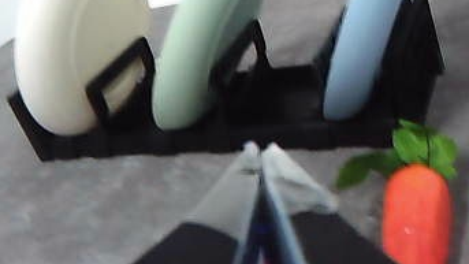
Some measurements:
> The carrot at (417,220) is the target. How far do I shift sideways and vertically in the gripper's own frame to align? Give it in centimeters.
9.0 centimeters right / 15.0 centimeters down.
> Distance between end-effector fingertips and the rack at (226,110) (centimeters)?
Around 41.2 centimeters.
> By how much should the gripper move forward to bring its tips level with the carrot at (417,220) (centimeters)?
Around 17.9 centimeters.
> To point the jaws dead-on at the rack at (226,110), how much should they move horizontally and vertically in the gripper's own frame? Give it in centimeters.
3.1 centimeters left / 17.7 centimeters down.
